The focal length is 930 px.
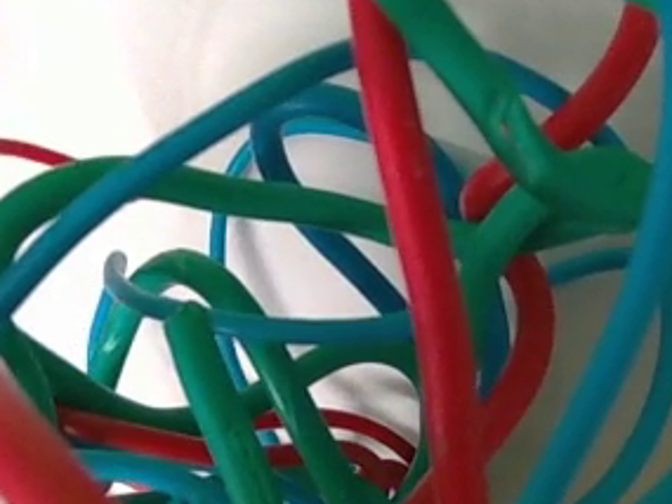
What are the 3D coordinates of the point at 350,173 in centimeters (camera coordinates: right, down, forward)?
(0.2, -0.9, 10.3)

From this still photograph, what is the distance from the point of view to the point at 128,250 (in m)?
0.133

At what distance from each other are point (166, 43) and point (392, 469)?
58mm

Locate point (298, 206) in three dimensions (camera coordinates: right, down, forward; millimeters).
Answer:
(-3, -4, 76)

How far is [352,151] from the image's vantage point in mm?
102

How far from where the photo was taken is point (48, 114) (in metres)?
0.135

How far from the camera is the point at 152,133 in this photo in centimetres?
12.0

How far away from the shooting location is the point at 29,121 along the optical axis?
13.8 centimetres

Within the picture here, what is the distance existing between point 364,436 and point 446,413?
0.060 meters

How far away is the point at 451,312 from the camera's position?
5.4 centimetres

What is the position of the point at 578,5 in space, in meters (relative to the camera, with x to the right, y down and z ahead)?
(0.021, -0.021, 0.078)

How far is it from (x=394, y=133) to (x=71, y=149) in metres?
0.090

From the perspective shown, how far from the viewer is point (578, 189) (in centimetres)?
6.1

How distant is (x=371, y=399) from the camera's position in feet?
0.364

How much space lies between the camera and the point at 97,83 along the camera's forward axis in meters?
0.125

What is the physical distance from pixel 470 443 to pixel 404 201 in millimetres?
15
